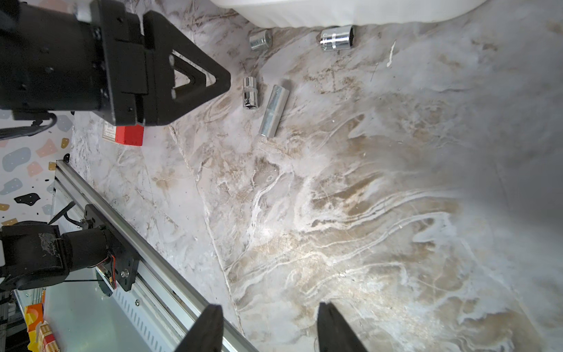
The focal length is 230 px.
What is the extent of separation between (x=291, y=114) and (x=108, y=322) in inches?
20.56

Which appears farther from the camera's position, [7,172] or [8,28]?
[7,172]

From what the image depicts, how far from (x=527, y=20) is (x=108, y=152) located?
566mm

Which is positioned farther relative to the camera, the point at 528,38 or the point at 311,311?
the point at 311,311

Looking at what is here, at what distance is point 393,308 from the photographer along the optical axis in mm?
194

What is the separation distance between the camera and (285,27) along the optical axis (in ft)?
0.767

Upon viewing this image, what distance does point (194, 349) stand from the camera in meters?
0.066

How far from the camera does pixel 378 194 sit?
7.90 inches

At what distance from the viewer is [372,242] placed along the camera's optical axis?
0.202 m

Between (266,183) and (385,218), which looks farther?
(266,183)

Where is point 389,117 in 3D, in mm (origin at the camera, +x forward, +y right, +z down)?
(197, 88, -45)

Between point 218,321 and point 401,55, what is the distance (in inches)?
8.40

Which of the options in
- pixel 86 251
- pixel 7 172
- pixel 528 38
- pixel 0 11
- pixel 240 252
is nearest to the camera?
pixel 0 11

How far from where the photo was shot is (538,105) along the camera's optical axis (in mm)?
155

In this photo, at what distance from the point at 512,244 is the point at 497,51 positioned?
120 mm

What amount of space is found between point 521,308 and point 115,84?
287mm

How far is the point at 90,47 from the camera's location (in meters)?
0.134

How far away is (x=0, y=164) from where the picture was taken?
49.3 cm

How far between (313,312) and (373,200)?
11.9 cm

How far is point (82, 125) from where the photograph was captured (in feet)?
1.627

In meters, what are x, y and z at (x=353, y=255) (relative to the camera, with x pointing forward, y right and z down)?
(0.210, 0.064, 0.067)

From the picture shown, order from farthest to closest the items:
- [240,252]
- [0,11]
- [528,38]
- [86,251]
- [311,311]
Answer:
[86,251] > [240,252] > [311,311] > [528,38] > [0,11]

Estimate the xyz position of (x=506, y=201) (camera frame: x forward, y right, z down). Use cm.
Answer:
(16.2, 15.0, 1.6)
